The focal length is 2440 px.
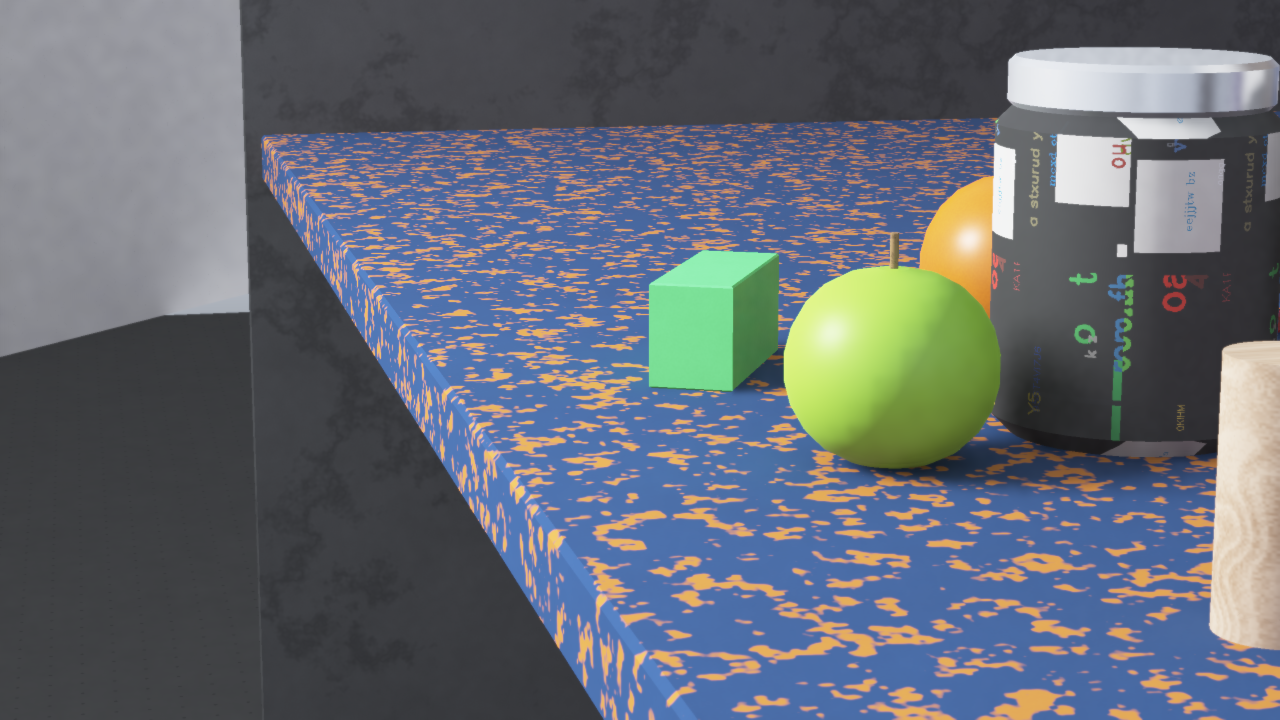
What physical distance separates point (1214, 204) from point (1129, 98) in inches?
1.52

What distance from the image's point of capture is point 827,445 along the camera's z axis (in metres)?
0.687

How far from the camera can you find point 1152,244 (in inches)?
27.17

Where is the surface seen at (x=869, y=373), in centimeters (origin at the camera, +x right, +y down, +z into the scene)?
(6.3, 0.4, 66.5)

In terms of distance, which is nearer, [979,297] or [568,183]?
[979,297]

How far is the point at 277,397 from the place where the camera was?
1617mm

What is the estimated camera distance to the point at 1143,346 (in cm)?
69.6

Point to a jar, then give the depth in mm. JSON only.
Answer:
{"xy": [1131, 242], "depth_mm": 691}

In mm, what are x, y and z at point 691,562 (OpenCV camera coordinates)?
(13, 50, 600)

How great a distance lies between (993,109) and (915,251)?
621mm

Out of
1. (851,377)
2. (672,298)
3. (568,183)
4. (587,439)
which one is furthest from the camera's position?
(568,183)

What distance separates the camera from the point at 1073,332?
2.304ft

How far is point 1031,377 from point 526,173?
2.284 feet

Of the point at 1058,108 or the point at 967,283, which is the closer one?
the point at 1058,108

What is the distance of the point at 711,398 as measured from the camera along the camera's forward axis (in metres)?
0.788

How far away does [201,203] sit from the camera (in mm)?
5242

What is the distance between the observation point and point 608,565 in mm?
597

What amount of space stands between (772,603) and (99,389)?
3.979 m
